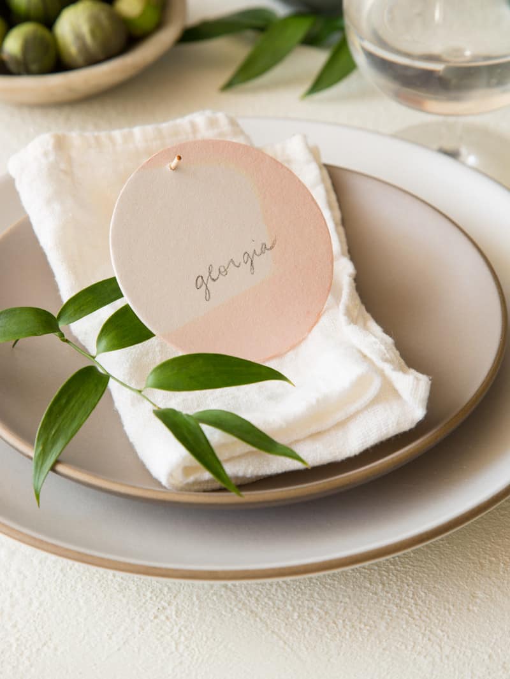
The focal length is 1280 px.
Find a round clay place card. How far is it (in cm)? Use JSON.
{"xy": [222, 250], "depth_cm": 51.2}
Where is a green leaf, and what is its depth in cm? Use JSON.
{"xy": [208, 372], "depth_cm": 45.8}
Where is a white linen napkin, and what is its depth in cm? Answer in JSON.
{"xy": [318, 366], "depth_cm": 49.9}
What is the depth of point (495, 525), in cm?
50.6
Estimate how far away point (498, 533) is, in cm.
50.3
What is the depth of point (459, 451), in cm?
48.9
